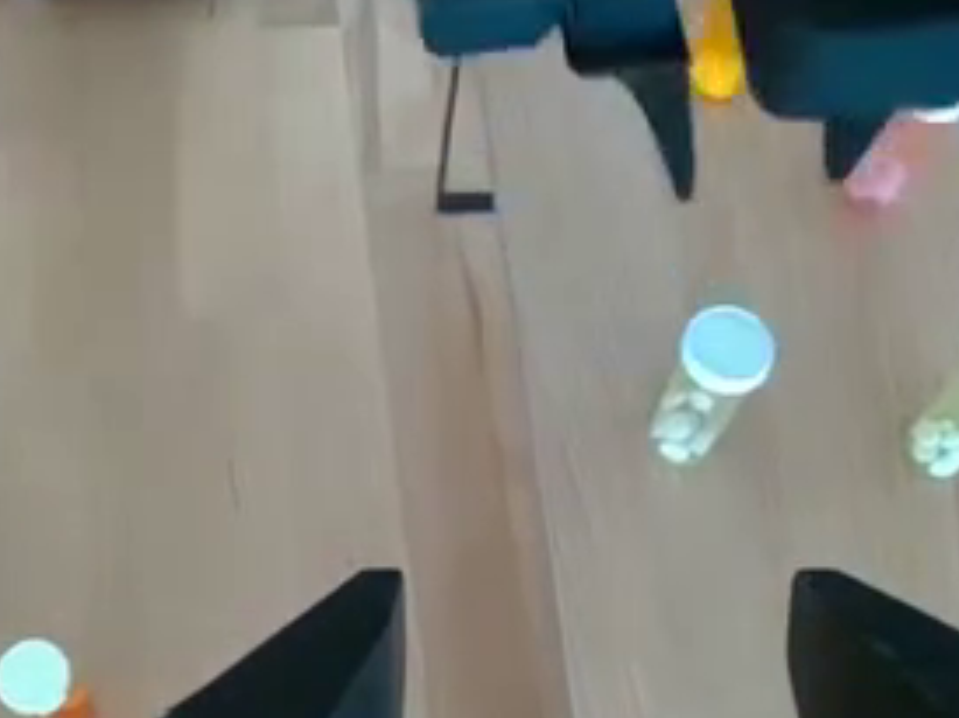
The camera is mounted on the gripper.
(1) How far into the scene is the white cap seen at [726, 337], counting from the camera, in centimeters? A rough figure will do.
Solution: 33
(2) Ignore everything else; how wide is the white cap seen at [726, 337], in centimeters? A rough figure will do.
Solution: 3
